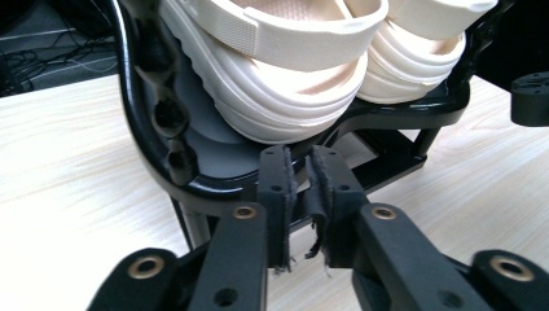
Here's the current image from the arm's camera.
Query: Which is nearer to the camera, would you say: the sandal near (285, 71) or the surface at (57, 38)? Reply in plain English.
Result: Looking at the sandal near (285, 71) and the surface at (57, 38), the camera sits closer to the sandal near (285, 71).
